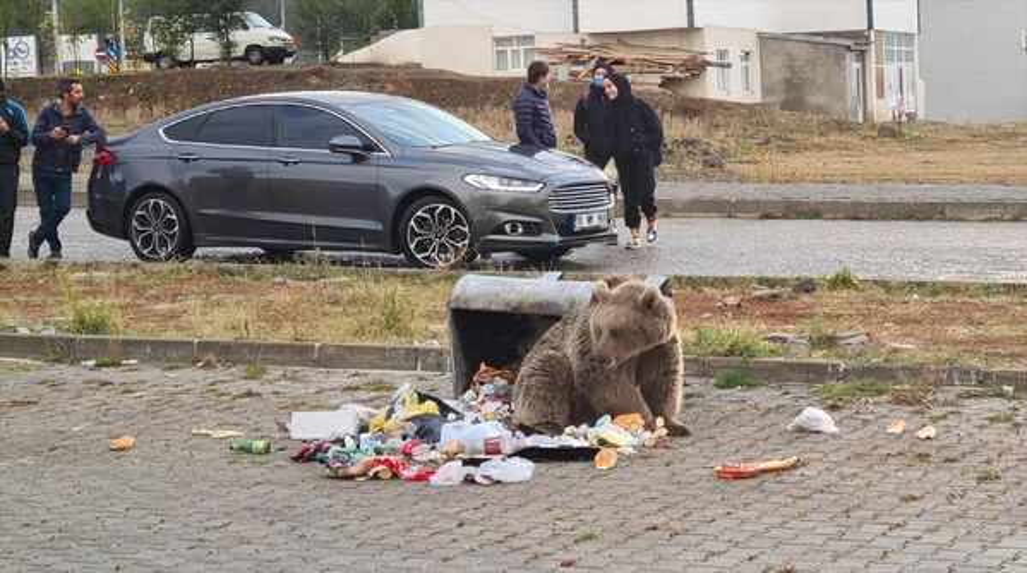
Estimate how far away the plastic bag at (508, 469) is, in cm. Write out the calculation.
Opposite edges: (475, 471), (535, 468)
Physical size ≈ 28.3 cm
Size in the image = √((535 − 475)² + (471 − 468)²) = 60 px
Focal length ≈ 2050 px
Depth = focal length × physical size ÷ size in the image = 2050 × 28.3 ÷ 60 = 966.9 cm
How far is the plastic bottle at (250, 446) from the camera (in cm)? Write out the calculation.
Opposite edges: (229, 447), (271, 447)
Physical size ≈ 21.4 cm
Size in the image = 271 − 229 = 42 px
Depth = focal length × physical size ÷ size in the image = 2050 × 21.4 ÷ 42 = 1044.5 cm
